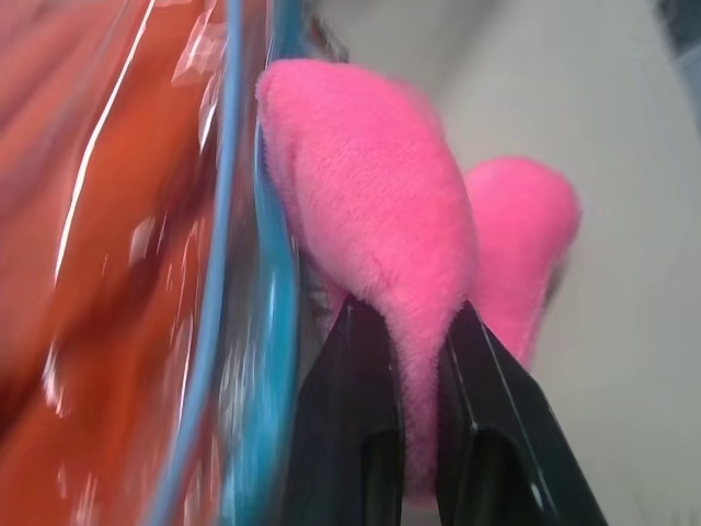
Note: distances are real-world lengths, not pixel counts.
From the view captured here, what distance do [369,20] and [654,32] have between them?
11.7 cm

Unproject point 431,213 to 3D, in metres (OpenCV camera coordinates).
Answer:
(0.014, -0.009, 0.075)

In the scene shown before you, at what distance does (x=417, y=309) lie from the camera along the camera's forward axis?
0.07m

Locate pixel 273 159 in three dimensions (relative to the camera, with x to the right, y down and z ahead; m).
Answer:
(-0.017, -0.024, 0.097)

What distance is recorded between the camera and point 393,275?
2.75 inches

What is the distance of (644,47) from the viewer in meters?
0.17

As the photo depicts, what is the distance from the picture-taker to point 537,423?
0.06 meters

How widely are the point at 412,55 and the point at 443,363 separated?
0.15 meters

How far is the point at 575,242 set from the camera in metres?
0.14

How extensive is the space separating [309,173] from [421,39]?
0.417 ft

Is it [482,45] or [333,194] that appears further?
[482,45]

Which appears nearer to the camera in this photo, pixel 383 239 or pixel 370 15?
pixel 383 239

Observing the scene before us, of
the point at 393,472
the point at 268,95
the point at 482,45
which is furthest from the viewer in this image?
the point at 482,45

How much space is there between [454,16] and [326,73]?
4.65 inches

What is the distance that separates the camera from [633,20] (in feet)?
0.58

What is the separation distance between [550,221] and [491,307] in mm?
35

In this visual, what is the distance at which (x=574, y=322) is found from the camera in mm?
133

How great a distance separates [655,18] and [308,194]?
18.4 centimetres

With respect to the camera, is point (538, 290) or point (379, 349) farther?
point (538, 290)

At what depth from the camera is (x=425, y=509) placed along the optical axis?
6.9 cm

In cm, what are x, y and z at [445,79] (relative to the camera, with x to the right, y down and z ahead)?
(3.8, -7.5, 17.3)

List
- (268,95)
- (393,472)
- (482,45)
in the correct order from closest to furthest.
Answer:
1. (393,472)
2. (268,95)
3. (482,45)

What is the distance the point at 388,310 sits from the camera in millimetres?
68
